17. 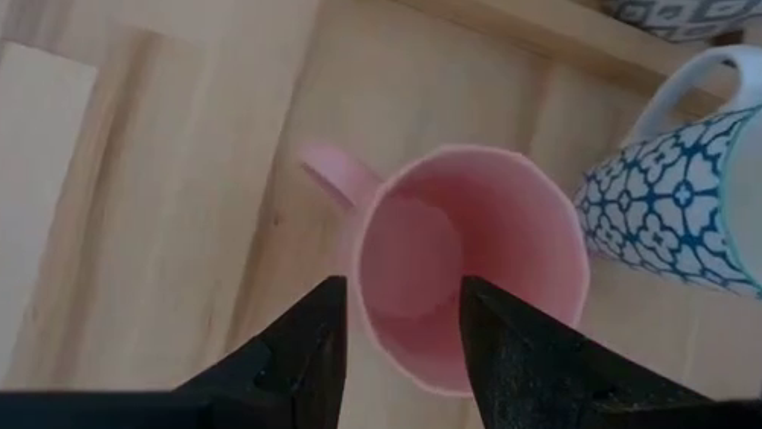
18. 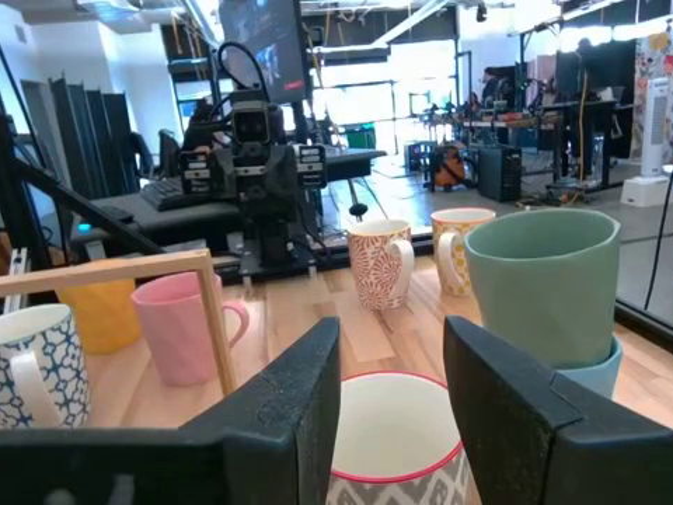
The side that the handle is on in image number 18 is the left.
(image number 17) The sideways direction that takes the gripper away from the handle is left.
